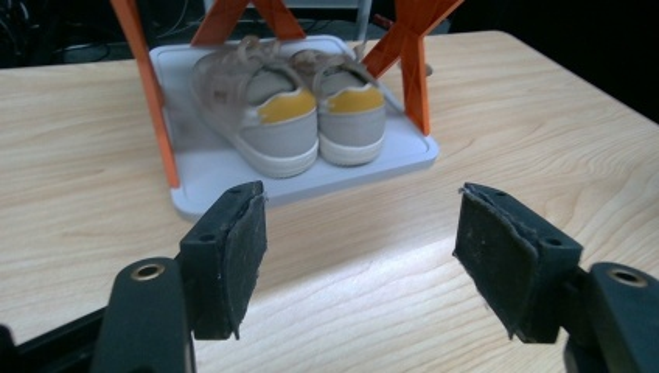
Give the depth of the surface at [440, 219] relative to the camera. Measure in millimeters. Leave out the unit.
282
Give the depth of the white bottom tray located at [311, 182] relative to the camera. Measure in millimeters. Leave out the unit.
280
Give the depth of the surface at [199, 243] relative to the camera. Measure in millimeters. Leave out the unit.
66
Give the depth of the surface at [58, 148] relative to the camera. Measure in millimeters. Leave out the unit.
281
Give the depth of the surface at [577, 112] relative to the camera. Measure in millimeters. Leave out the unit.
432
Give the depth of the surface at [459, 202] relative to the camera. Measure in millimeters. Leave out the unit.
298
